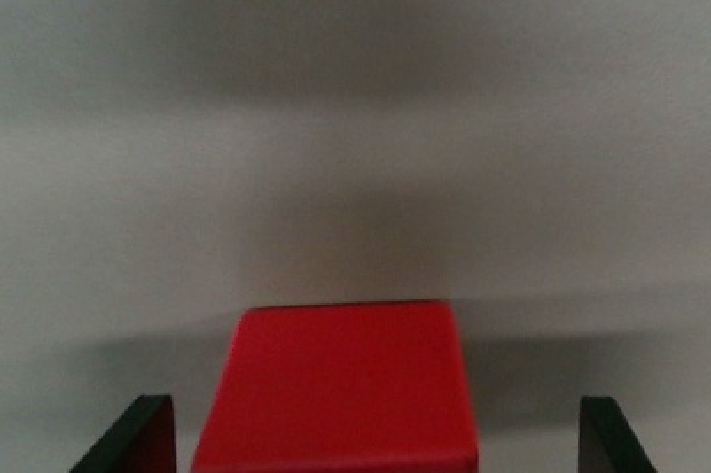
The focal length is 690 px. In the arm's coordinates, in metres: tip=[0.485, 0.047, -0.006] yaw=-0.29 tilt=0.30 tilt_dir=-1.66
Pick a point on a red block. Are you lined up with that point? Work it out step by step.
Red block: at (335, 429)
Spot straight below the gripper: (379, 407)
Offset right in the image ≈ -0.007 m
Offset up in the image ≈ 0.029 m, after correcting for the viewing angle (in raw pixels, the point is below the landing spot)
Image right, in the arm's axes = (cos(yaw), sin(yaw)) = (cos(-0.29), sin(-0.29)) = (0.958, -0.286)
Image up, in the arm's axes = (-sin(yaw), cos(yaw)) = (0.286, 0.958)
Move = offset right × image right + offset up × image up = -0.007 × (0.958, -0.286) + 0.029 × (0.286, 0.958) = (0.002, 0.030) m
New position = tip + move = (0.485, 0.047) + (0.002, 0.030) = (0.487, 0.077) m
Length of the move = √(0.002² + 0.030²) = 0.030 m
Lined up (within 0.02 m)? 0.030 ≥ 0.02, so no
